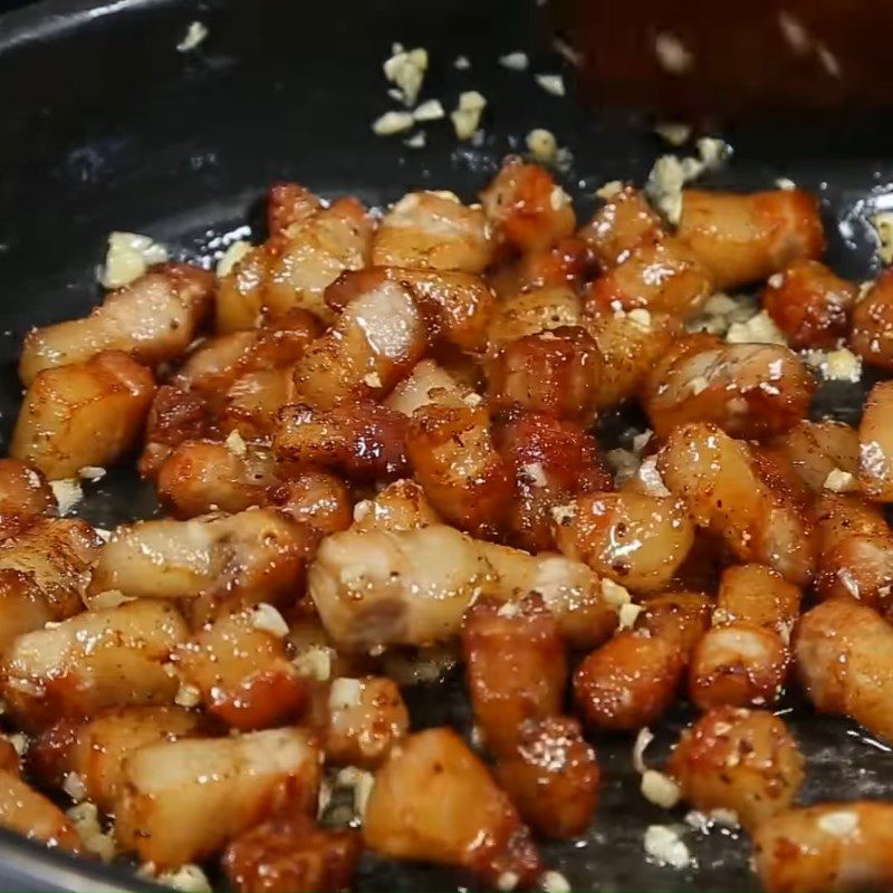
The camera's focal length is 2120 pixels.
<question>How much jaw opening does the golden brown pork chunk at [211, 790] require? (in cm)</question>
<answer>1.4cm</answer>
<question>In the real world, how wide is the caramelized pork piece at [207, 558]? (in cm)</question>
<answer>1.3cm</answer>
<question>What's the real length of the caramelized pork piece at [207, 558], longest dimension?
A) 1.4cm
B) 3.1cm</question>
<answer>B</answer>
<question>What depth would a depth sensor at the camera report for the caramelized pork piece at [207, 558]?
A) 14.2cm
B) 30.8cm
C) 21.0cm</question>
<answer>B</answer>
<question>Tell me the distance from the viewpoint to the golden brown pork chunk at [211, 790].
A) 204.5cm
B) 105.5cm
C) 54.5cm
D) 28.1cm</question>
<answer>D</answer>
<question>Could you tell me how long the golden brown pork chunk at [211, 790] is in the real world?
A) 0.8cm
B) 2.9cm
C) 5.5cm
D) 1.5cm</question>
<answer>B</answer>
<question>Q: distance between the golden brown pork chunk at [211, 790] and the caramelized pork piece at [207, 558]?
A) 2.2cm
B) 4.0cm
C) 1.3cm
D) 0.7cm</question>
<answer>B</answer>
